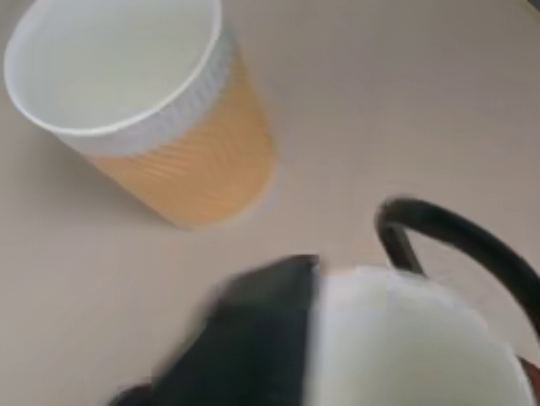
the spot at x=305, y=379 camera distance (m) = 0.093
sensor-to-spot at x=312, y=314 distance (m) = 0.097
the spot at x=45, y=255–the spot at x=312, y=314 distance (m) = 0.260
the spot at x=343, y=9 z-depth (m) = 0.351
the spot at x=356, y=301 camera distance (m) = 0.185
